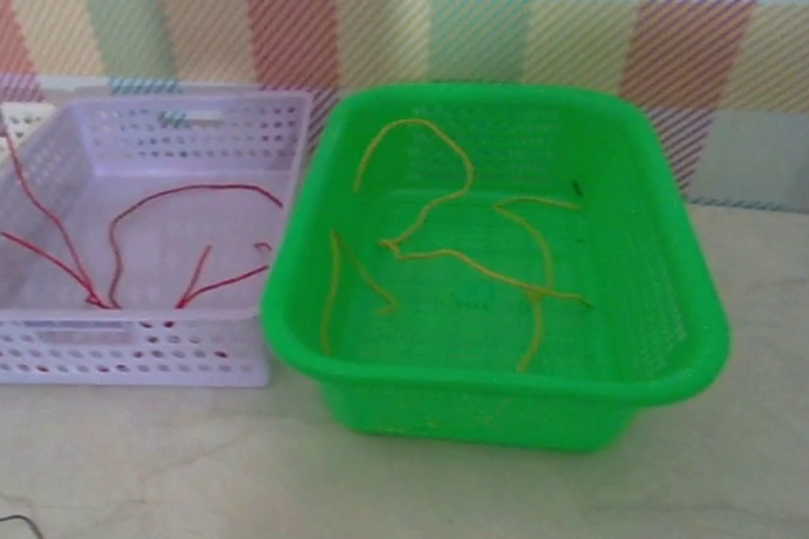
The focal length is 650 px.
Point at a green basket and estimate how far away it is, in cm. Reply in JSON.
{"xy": [653, 271], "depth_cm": 43.1}
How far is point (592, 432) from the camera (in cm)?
38.2
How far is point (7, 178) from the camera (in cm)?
54.9
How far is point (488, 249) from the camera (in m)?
0.568
